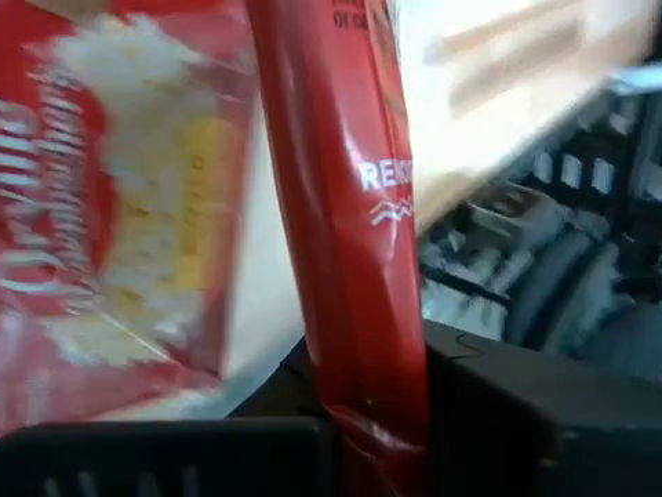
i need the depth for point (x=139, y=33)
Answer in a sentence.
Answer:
In this image, the depth of point (x=139, y=33) is roughly 13.4cm.
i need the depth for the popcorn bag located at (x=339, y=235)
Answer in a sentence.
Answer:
In this image, the depth of the popcorn bag located at (x=339, y=235) is roughly 6.1cm.
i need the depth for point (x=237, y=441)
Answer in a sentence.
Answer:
In this image, the depth of point (x=237, y=441) is roughly 3.5cm.
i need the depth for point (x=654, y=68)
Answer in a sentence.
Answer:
In this image, the depth of point (x=654, y=68) is roughly 58.1cm.
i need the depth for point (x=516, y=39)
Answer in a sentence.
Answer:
In this image, the depth of point (x=516, y=39) is roughly 35.3cm.
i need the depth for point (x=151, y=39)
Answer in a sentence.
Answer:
In this image, the depth of point (x=151, y=39) is roughly 13.6cm.
